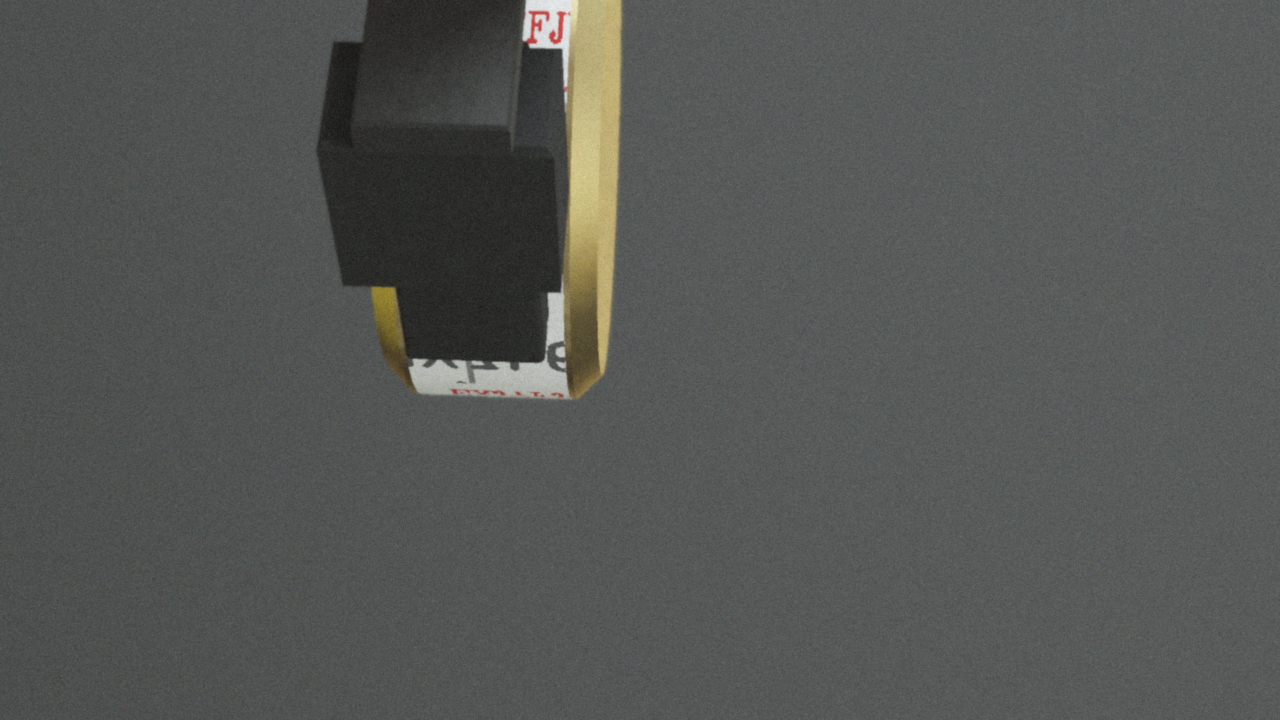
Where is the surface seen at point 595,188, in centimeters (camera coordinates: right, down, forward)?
(-0.7, -2.6, 33.7)

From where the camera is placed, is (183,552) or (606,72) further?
(183,552)

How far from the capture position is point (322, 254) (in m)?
0.695

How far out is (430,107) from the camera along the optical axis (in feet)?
0.890

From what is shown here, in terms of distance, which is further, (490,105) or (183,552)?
(183,552)

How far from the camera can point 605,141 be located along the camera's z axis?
35.6 centimetres

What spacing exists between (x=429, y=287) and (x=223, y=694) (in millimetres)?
338

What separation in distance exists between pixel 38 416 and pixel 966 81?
313 millimetres

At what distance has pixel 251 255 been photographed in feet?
2.281

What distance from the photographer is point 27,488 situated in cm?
64.8

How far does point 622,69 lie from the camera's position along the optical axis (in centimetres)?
73.8

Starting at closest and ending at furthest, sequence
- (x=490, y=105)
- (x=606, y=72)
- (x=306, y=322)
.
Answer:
(x=490, y=105) < (x=606, y=72) < (x=306, y=322)

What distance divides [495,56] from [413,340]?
0.222 ft

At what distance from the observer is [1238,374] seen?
0.671 metres

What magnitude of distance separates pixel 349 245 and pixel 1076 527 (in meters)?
0.390

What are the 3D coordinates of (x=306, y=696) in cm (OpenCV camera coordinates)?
(-9.1, 9.2, 61.1)

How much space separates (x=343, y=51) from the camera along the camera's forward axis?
0.284 meters

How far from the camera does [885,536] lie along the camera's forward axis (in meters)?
0.640

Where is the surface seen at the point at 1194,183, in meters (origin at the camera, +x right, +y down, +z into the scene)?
(0.176, -0.056, 0.712)

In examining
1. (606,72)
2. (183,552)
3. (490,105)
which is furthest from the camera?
(183,552)

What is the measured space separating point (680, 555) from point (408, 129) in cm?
37.7

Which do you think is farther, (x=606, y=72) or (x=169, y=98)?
(x=169, y=98)

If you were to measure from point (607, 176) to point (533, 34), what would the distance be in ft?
0.132
